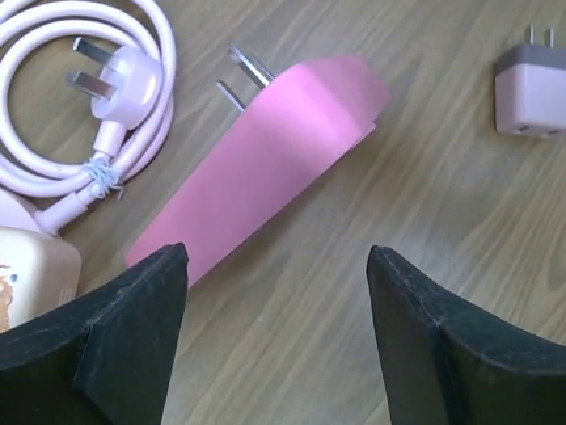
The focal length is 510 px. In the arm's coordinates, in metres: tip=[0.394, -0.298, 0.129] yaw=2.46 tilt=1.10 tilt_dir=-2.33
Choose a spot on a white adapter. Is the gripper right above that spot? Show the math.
White adapter: pixel (539, 79)
Where the gripper would land: (253, 276)
Error right in the picture ≈ 0.148 m
Error up in the picture ≈ 0.100 m
Picture right, in the arm's axes = (cos(yaw), sin(yaw)) = (cos(2.46), sin(2.46)) = (-0.777, 0.630)
Picture up, in the arm's axes = (-sin(yaw), cos(yaw)) = (-0.630, -0.777)
Move = error right × picture right + error up × picture up = 0.148 × (-0.777, 0.630) + 0.100 × (-0.630, -0.777) = (-0.178, 0.016) m
New position = tip + move = (0.394, -0.298) + (-0.178, 0.016) = (0.216, -0.282) m
Distance to move = √((-0.178)² + 0.016²) = 0.179 m
Lined up (within 0.02 m)? 0.179 ≥ 0.02, so no
